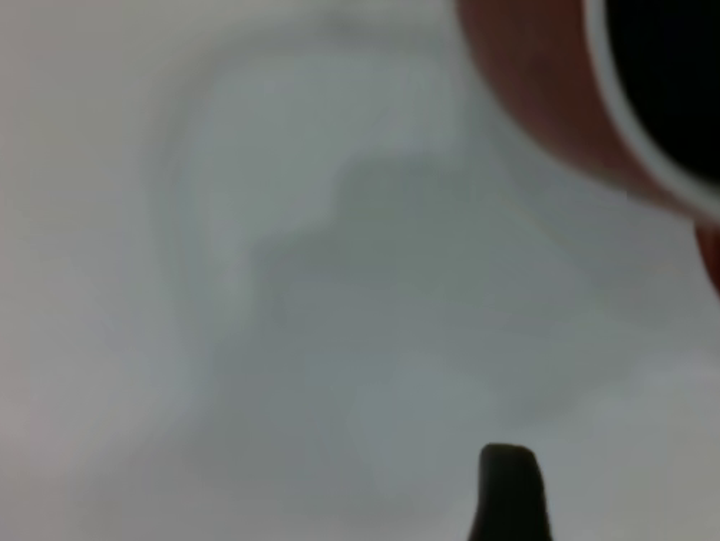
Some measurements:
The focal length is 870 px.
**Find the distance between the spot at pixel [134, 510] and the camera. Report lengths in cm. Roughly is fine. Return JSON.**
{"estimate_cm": 25}

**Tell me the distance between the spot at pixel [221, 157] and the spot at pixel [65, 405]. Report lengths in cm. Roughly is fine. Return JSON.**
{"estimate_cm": 8}

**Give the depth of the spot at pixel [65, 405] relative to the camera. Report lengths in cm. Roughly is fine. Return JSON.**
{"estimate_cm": 24}

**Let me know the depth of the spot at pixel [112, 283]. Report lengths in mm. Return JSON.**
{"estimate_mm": 229}

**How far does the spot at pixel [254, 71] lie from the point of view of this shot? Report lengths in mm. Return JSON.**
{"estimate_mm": 214}

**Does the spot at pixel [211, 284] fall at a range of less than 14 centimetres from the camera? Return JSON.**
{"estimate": false}

